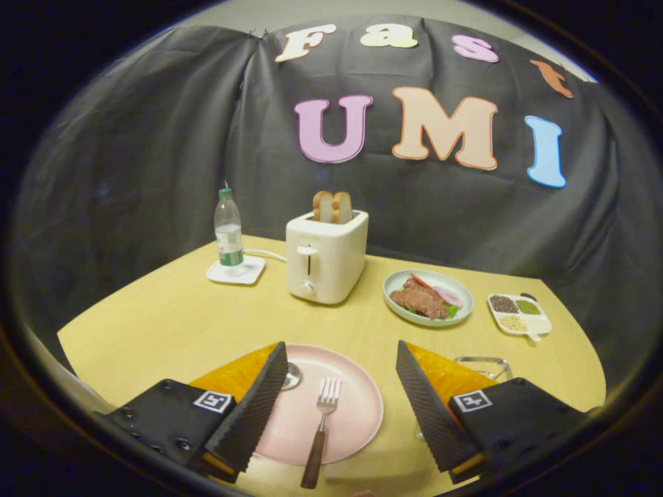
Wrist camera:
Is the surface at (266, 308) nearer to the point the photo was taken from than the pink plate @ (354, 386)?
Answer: no
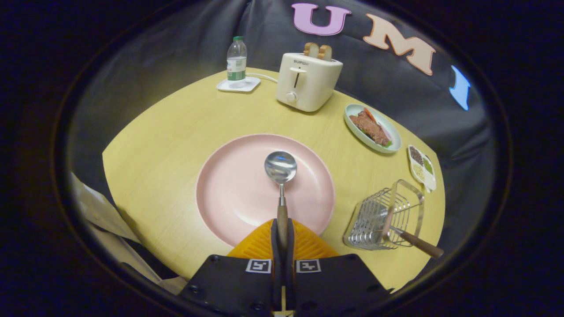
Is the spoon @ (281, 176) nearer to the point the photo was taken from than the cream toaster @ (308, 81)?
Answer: yes
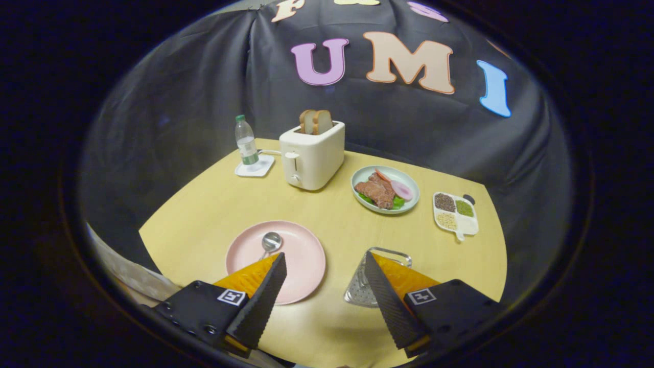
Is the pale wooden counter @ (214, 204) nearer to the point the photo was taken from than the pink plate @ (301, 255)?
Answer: no
